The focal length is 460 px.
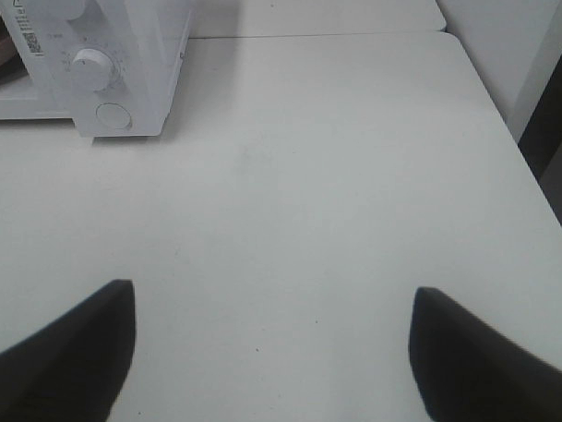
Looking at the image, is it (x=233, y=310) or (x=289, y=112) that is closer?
(x=233, y=310)

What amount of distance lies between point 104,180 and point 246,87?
8.64 inches

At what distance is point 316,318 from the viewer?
0.385 meters

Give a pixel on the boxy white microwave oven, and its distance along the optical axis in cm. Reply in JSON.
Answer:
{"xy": [139, 45], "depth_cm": 44.6}

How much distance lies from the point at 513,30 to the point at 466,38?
127 mm

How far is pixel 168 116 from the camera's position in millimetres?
567

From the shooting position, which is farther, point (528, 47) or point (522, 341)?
point (528, 47)

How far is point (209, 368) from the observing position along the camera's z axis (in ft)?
1.184

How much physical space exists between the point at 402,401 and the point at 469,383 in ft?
0.896

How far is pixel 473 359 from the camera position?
90 mm

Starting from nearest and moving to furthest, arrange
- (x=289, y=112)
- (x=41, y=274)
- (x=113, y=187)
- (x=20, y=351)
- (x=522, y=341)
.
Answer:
(x=20, y=351), (x=522, y=341), (x=41, y=274), (x=113, y=187), (x=289, y=112)

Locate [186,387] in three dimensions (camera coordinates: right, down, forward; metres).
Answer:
(-0.071, 0.132, 0.352)

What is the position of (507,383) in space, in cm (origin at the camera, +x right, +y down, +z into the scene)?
(3.8, 2.9, 8.0)

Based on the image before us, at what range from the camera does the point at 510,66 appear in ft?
1.787

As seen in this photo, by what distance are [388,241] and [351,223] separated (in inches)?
1.52

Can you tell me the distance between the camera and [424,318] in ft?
0.362

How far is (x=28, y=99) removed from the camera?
19.18 inches

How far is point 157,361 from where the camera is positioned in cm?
36.6
